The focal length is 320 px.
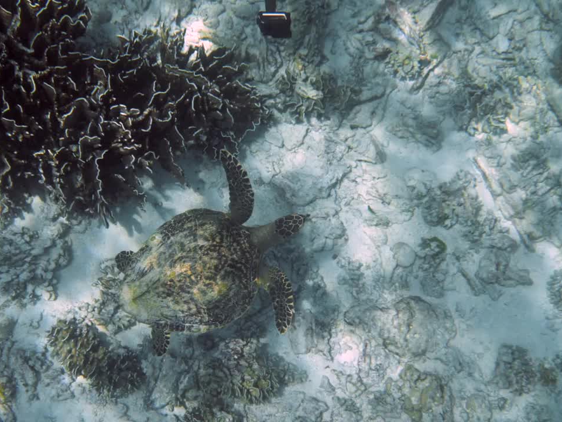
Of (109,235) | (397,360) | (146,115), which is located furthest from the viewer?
(397,360)

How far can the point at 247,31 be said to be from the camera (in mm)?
5150

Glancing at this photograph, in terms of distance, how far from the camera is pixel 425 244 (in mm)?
5647

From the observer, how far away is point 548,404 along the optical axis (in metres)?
5.62

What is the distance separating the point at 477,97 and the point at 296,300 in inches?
190

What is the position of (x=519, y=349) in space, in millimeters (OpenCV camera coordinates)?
(3852, 2261, 5718)

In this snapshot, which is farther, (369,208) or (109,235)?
(369,208)

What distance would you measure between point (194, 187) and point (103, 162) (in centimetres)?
130

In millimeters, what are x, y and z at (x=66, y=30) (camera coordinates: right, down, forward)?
(-2571, -2160, 3644)

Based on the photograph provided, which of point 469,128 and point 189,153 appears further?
point 469,128

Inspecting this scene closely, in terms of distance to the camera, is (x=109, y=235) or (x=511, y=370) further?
(x=511, y=370)

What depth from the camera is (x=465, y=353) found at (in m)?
5.63

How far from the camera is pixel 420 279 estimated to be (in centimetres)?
559

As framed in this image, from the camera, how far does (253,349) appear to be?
4701 mm

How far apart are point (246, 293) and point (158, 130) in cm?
234

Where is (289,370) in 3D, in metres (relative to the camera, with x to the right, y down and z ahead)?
(0.11, 2.44, 5.00)

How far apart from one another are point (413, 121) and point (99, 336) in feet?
20.1

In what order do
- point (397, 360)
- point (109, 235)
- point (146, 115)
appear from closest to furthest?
point (146, 115) < point (109, 235) < point (397, 360)

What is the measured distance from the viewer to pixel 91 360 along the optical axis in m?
4.18

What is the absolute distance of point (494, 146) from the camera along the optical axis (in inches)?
247

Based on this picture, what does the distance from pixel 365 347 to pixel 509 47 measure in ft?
19.5

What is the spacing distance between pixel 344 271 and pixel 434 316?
1.54 meters

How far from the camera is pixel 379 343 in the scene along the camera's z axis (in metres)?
5.32
